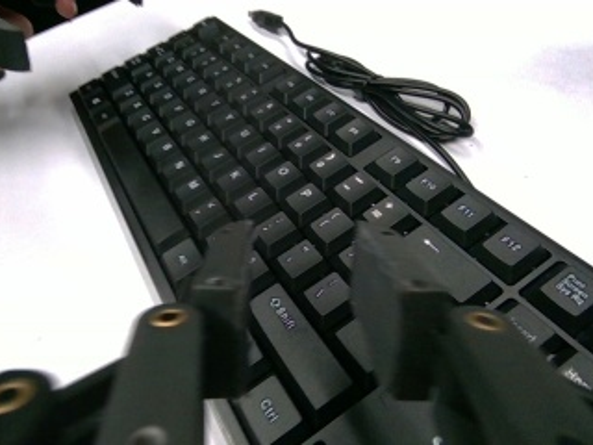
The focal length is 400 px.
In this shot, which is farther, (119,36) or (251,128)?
(119,36)

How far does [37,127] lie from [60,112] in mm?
20

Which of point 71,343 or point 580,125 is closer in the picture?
point 71,343

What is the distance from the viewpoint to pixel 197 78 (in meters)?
0.26

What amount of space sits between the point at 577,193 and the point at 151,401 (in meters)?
0.19

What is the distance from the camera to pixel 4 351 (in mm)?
174

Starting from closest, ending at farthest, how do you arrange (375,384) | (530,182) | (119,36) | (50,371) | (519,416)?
(519,416), (375,384), (50,371), (530,182), (119,36)

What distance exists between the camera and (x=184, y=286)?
15.9 centimetres

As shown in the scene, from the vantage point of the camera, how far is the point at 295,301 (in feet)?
0.51

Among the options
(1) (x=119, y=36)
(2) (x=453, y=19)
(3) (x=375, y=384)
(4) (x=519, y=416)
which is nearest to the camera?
(4) (x=519, y=416)

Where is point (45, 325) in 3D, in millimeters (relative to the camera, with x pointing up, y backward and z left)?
(-48, -179, 118)

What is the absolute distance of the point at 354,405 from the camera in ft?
0.41

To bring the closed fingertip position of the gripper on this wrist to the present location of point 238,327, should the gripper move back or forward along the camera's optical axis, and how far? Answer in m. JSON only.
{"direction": "back", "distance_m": 0.039}

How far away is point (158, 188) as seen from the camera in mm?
199

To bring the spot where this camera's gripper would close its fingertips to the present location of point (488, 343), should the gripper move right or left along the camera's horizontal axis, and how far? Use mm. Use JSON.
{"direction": "right", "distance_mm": 30}

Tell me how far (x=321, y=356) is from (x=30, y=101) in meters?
0.33

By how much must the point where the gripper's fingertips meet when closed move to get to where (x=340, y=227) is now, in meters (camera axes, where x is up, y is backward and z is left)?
(0.005, -0.050, -0.018)

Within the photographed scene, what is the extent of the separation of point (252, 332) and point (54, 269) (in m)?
0.12

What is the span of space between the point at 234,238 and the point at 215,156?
0.12 m

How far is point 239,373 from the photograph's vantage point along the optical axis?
0.245 feet

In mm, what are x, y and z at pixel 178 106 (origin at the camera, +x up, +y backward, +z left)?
(71, -240, 72)

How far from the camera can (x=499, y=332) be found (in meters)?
0.07

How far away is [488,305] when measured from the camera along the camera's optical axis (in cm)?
14.0

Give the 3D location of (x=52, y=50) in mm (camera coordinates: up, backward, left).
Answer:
(169, -376, 240)

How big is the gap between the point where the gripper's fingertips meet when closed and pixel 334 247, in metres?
0.05

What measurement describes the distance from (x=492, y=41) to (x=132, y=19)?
0.32 m

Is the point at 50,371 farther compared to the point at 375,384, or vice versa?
the point at 50,371
